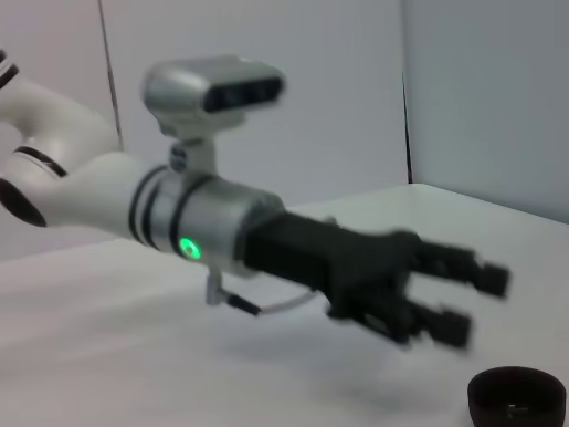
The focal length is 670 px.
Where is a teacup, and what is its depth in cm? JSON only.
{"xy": [517, 401], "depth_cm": 37.0}
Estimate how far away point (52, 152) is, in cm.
46.0
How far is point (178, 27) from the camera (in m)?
0.808
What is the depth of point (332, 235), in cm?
39.9
